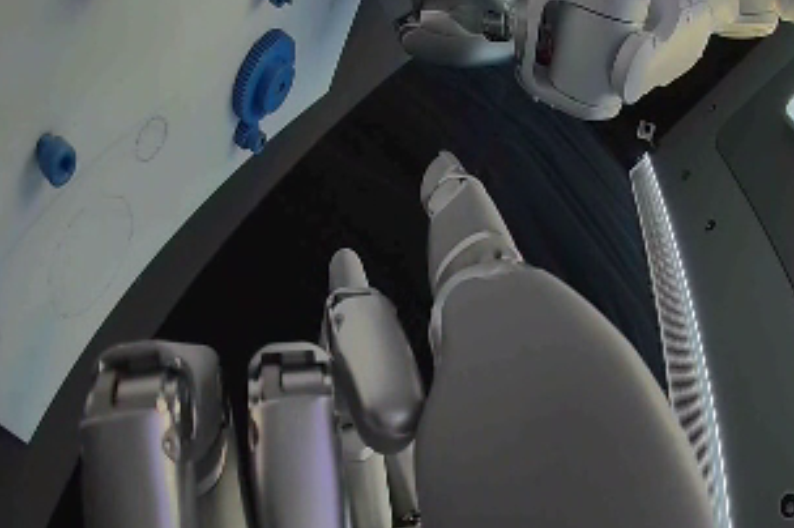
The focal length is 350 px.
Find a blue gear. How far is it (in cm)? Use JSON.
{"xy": [267, 77], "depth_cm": 20.9}
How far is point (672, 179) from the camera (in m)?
2.243
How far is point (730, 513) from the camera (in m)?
1.103
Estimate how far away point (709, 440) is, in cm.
133.5
